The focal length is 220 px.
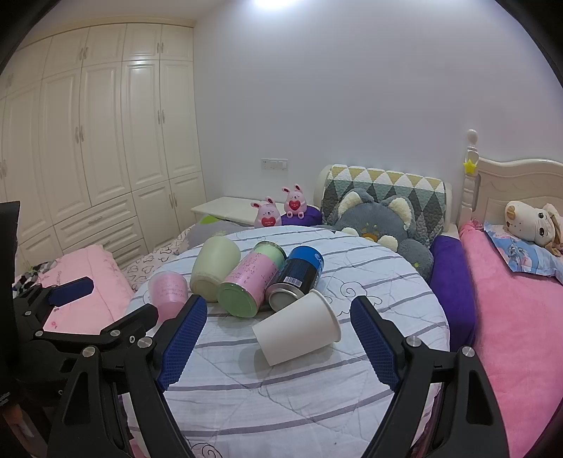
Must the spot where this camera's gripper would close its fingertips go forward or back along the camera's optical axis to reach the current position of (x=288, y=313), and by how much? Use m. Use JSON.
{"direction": "forward", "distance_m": 0.101}

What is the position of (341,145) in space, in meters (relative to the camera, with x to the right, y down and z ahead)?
(0.386, -0.576, 1.175)

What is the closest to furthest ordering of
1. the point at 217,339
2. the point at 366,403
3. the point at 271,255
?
the point at 366,403, the point at 217,339, the point at 271,255

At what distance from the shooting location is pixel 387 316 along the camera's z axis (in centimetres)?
27.8

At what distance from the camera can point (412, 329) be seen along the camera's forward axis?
24.2cm

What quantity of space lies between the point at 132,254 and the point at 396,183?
81.19 inches

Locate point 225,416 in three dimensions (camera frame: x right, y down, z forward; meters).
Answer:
(-0.054, 0.179, 0.164)

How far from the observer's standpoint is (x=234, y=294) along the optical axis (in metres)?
0.29

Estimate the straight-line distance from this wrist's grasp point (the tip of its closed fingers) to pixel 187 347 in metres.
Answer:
0.06

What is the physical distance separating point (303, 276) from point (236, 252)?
0.15 m

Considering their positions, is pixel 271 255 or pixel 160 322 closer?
pixel 160 322

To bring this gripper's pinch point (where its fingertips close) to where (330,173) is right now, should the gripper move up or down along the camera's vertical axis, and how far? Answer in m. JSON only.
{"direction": "up", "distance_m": 0.418}

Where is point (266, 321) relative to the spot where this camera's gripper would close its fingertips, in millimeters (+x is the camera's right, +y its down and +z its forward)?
(-13, 53, 104)

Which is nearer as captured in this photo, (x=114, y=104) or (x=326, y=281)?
(x=326, y=281)

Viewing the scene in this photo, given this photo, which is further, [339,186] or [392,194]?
[339,186]

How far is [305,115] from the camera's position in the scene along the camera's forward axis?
122.6 centimetres

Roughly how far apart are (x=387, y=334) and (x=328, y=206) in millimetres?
1099

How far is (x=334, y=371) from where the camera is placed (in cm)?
20.8

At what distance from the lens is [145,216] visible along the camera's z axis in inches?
66.65

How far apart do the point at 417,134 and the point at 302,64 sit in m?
0.85

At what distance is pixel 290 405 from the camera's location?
17.6 centimetres

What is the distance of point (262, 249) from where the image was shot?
14.37 inches

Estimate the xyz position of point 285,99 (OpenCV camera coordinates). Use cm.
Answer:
(5.2, -96.6, 125.9)

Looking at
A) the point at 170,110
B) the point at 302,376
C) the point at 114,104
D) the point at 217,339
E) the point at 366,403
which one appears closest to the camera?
the point at 366,403

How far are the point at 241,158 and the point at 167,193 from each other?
79.5cm

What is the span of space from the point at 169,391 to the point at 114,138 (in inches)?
76.31

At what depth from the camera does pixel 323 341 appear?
0.667ft
